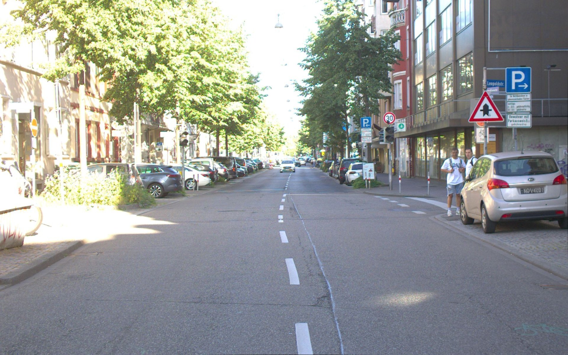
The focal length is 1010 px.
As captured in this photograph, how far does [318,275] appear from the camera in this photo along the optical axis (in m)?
13.1

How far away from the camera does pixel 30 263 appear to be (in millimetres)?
14348

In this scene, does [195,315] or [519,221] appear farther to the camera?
[519,221]

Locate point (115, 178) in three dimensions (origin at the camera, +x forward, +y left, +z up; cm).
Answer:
(3197, 525, -15)

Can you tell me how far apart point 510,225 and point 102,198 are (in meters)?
14.5

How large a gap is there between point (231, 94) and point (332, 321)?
51691mm

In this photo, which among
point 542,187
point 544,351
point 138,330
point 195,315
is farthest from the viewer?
point 542,187

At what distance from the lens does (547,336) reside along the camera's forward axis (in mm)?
8859

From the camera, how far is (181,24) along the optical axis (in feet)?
137

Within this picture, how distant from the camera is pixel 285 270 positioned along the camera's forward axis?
44.8ft

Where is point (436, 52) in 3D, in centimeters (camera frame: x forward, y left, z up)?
(6329, -967, 752)

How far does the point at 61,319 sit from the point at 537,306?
4905 millimetres

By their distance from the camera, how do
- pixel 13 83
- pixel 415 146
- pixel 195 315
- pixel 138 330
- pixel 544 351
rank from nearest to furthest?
1. pixel 544 351
2. pixel 138 330
3. pixel 195 315
4. pixel 13 83
5. pixel 415 146

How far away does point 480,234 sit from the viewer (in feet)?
67.4

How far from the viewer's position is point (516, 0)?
45.2 metres

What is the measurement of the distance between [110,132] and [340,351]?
54.0m

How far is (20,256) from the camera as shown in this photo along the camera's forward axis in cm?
1516

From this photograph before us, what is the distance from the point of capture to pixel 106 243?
60.7 feet

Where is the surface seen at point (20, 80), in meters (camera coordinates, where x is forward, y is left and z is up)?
(41.85, 10.80, 3.84)

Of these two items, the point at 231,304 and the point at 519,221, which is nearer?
the point at 231,304

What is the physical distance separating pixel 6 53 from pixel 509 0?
2187cm

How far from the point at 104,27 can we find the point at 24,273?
2018 centimetres

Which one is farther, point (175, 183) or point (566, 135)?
point (566, 135)
